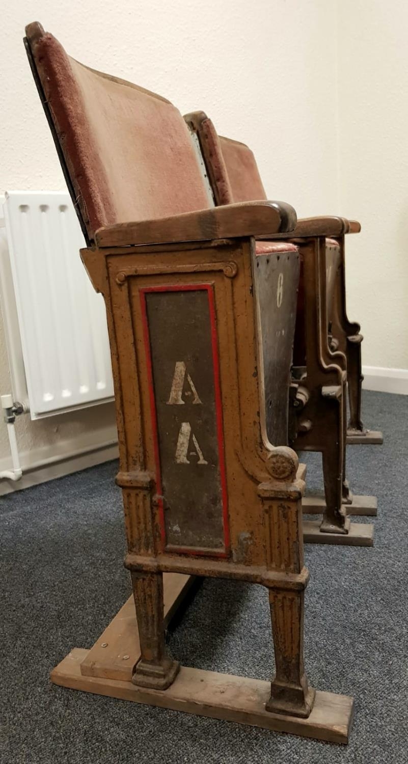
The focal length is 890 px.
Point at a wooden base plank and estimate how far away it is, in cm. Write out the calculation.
Location: (218, 699)
Endpoints: (53, 672), (351, 722)
Size in the image = sqrt((351 - 53)^2 + (722 - 672)^2) = 302 px
Real size ≈ 44.3 cm
Depth = focal length * real size / size in the image = 890 * 44.3 / 302 = 130.6 cm
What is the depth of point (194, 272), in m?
1.20
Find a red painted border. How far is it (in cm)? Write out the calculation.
Location: (218, 416)
Endpoints: (177, 285), (199, 554)
Size in the image = sqrt((199 - 177)^2 + (554 - 285)^2) = 270 px
Real size ≈ 36.6 cm
Depth = focal length * real size / size in the image = 890 * 36.6 / 270 = 120.6 cm
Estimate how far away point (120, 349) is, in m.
1.26
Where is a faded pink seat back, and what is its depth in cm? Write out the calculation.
Location: (114, 141)
Endpoints: (26, 28), (175, 213)
Size in the image = sqrt((175 - 26)^2 + (213 - 28)^2) = 238 px
Real size ≈ 36.4 cm
Depth = focal length * real size / size in the image = 890 * 36.4 / 238 = 136.1 cm
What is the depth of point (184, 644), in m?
1.48
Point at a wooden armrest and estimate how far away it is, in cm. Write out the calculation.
Location: (203, 225)
Endpoints: (94, 238), (295, 215)
Size in the image = sqrt((295 - 94)^2 + (238 - 215)^2) = 202 px
Real size ≈ 26.1 cm
Depth = focal length * real size / size in the image = 890 * 26.1 / 202 = 115.0 cm
